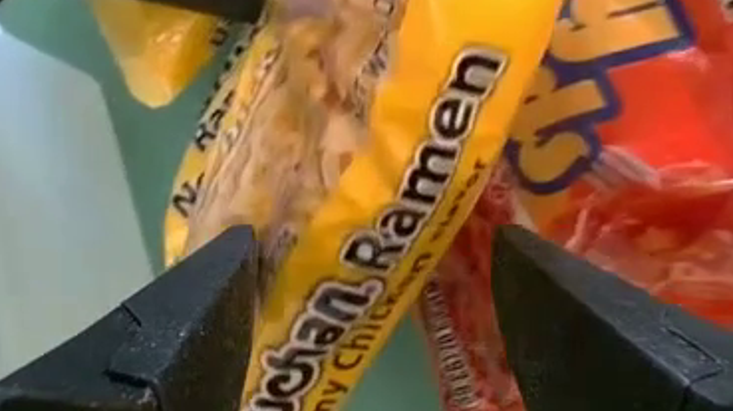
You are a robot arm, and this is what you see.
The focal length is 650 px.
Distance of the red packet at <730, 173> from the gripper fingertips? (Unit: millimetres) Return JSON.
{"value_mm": 55}
